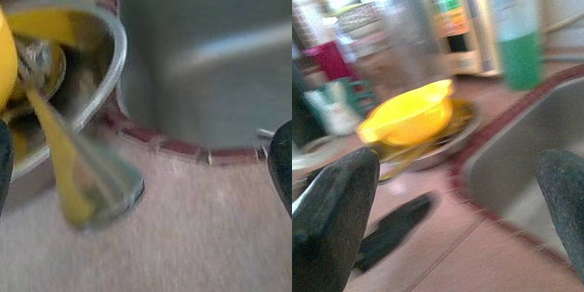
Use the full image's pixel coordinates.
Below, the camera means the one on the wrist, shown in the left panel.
Input: How far does the camera sit from pixel (24,284)?
Output: 5.5 inches
Input: I'm wondering how far pixel (172,283) is from pixel (211,242).
Output: 0.7 inches
Input: Tell me if pixel (197,90) is nearer to the camera than 10 inches. True or false?
Output: False
Input: which is nearer, pixel (172,283) or pixel (108,7)
Output: Pixel (172,283)
Input: I'd like the distance from the camera to pixel (211,242).
Output: 5.3 inches
Input: Tell me how far into the scene pixel (49,225) sits, measured from the camera.
Output: 6.1 inches
